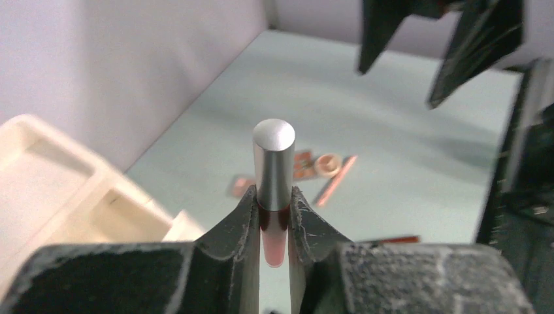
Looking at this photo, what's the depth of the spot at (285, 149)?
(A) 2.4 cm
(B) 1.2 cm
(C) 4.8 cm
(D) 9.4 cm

D

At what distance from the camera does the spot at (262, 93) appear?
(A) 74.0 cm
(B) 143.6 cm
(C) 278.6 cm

A

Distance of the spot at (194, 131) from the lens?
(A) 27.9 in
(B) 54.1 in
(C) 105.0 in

A

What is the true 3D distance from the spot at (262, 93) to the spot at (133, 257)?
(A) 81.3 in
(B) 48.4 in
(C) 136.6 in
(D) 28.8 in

D

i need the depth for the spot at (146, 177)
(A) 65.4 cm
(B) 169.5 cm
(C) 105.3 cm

A

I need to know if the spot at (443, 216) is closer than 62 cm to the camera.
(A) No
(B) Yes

B

